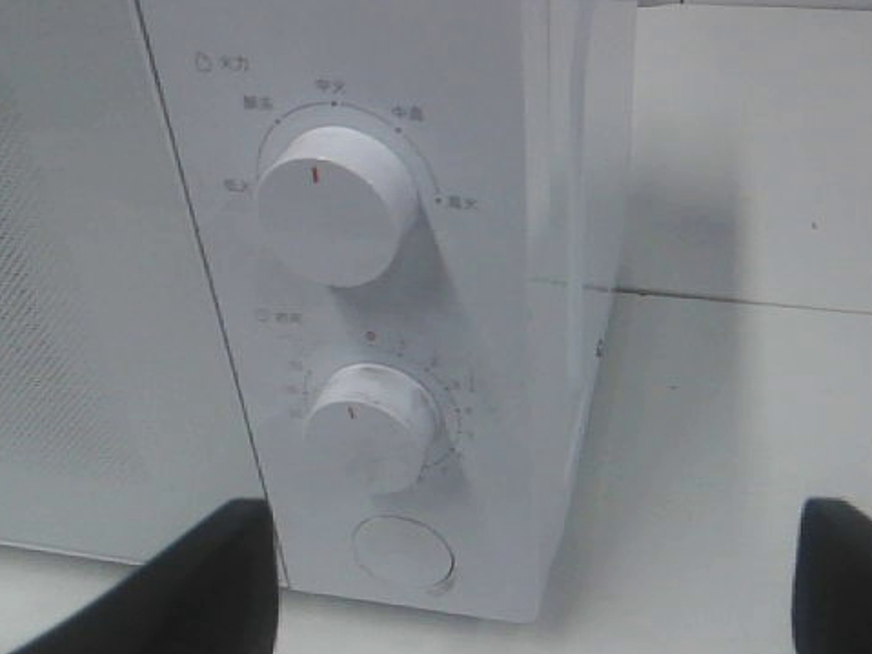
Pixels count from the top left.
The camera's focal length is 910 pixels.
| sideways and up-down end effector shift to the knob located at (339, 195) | left 1.7 inches and up 1.0 inches |
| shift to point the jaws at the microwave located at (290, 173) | left 2.2 inches and up 1.1 inches |
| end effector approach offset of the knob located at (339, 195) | 4.4 inches |
